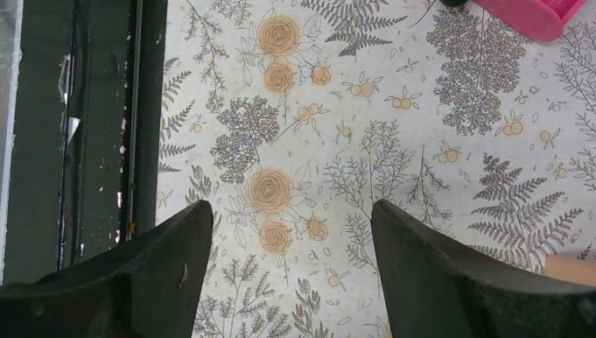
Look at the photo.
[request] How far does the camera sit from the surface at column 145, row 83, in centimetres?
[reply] 37.1 cm
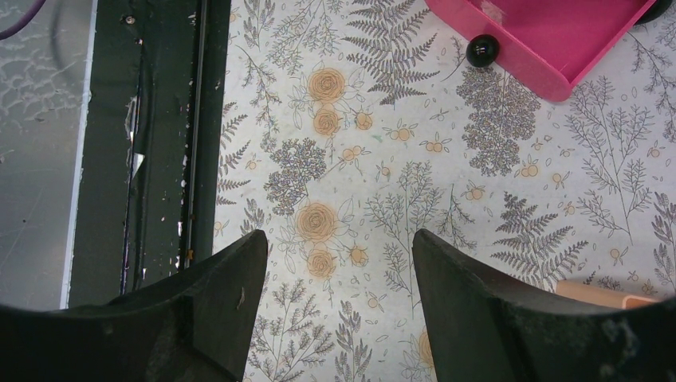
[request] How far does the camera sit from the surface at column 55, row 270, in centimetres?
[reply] 36.8 cm
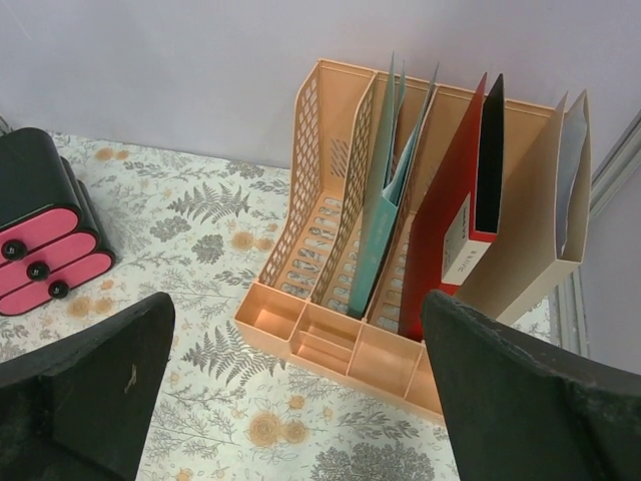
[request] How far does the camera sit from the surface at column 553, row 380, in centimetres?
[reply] 7.3 cm
